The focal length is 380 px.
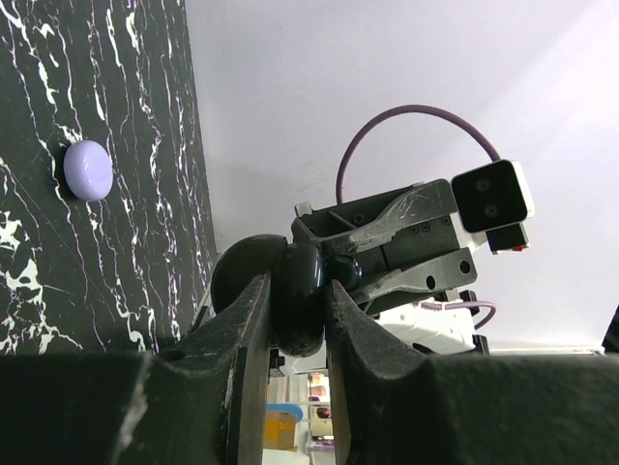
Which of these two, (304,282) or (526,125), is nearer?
(304,282)

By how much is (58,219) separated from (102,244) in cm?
6.5

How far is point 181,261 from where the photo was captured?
56.8cm

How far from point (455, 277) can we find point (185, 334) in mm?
458

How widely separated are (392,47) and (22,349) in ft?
2.243

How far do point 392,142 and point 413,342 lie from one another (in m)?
0.414

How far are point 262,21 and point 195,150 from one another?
0.255 meters

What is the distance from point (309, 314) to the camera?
130 millimetres

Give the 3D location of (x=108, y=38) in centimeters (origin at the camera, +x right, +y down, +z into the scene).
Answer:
(-19.1, -19.3, 36.9)

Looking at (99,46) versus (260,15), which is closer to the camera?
(99,46)

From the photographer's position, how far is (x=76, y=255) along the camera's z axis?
0.308 metres

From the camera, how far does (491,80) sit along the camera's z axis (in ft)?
2.236

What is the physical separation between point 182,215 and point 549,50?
69.0 centimetres

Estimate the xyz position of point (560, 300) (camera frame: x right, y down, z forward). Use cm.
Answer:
(58.7, 15.0, 85.3)

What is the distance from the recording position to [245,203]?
785 millimetres

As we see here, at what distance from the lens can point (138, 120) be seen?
43.2 cm

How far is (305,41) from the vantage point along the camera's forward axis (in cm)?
67.2

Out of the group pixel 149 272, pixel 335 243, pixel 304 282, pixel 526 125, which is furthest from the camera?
pixel 526 125

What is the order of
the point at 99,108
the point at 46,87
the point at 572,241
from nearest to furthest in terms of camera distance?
1. the point at 46,87
2. the point at 99,108
3. the point at 572,241

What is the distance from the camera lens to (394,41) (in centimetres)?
66.8

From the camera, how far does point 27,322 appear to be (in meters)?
0.251

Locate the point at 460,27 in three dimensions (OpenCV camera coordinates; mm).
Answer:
(277, -362, 655)
